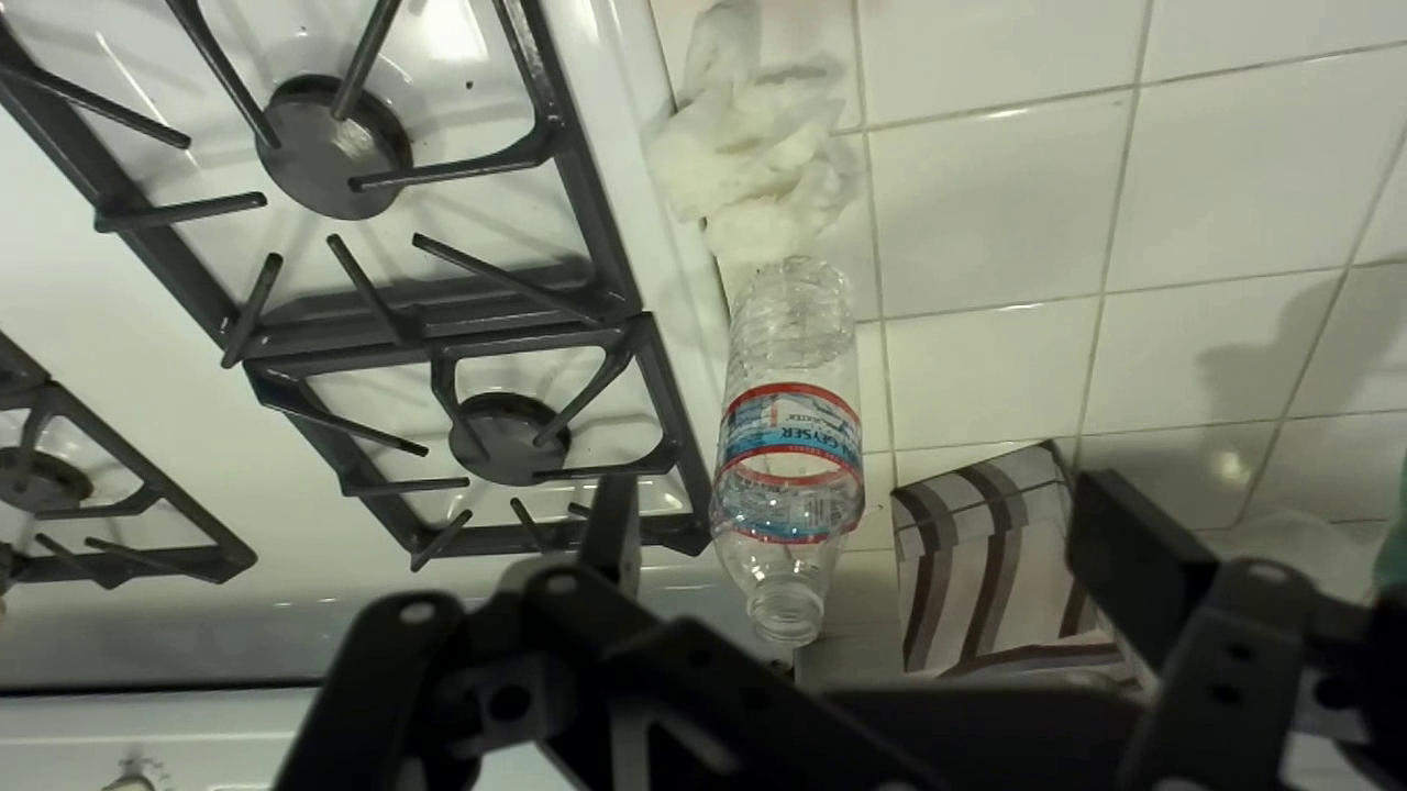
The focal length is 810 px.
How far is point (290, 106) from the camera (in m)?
0.366
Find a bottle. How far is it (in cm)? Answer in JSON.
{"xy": [788, 479], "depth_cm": 31.1}
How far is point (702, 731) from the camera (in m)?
0.081
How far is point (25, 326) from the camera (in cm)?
48.1
